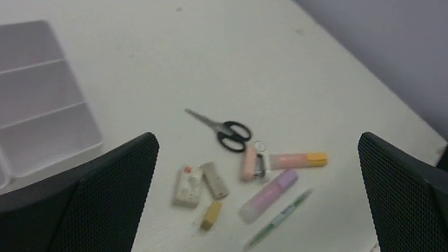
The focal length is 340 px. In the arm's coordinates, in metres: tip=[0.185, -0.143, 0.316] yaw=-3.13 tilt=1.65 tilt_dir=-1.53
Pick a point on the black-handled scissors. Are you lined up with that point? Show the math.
Black-handled scissors: pixel (222, 129)
Spot straight below the gripper: below the image
Gap right in the image ≈ 0.053 m
Gap up in the image ≈ 0.276 m
Image right, in the arm's axes = (cos(yaw), sin(yaw)) = (cos(-3.13), sin(-3.13)) = (-1.000, -0.012)
Image up, in the arm's axes = (-sin(yaw), cos(yaw)) = (0.012, -1.000)
Move = gap right × image right + gap up × image up = 0.053 × (-1.000, -0.012) + 0.276 × (0.012, -1.000) = (-0.050, -0.277) m
Goal = tip + move = (0.185, -0.143) + (-0.050, -0.277) = (0.135, -0.420) m
Length of the move = √((-0.050)² + (-0.277)²) = 0.281 m
Lined up (within 0.02 m)? 0.281 ≥ 0.02, so no
